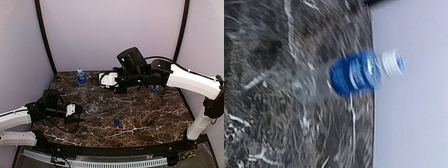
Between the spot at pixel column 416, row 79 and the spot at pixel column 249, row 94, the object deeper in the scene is the spot at pixel column 416, row 79.
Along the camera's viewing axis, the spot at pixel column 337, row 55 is 63.7 centimeters out.
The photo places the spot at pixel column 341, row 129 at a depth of 59.4 centimeters.
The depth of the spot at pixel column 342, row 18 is 68.8 centimeters.
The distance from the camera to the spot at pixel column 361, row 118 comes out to 66.3 centimeters.
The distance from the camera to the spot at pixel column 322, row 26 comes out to 61.5 centimeters.
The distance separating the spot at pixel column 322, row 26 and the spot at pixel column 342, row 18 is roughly 9.5 centimeters.
